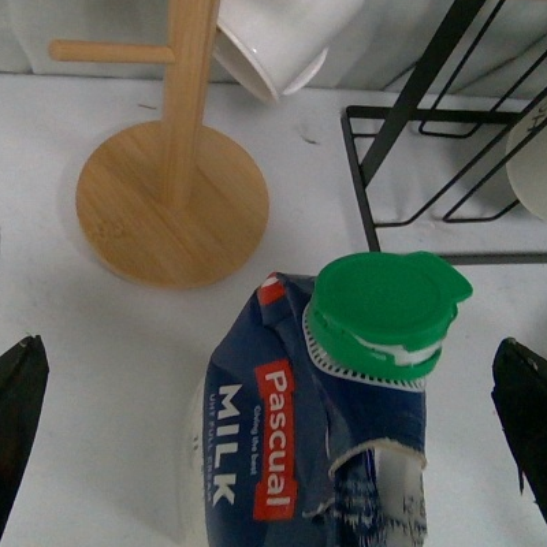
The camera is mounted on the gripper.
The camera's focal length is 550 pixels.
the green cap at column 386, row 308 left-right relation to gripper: Right.
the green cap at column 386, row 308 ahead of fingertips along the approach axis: 15mm.
